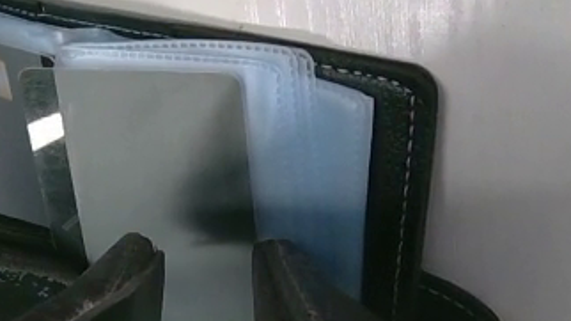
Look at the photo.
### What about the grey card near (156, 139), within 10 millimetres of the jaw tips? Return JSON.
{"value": false}

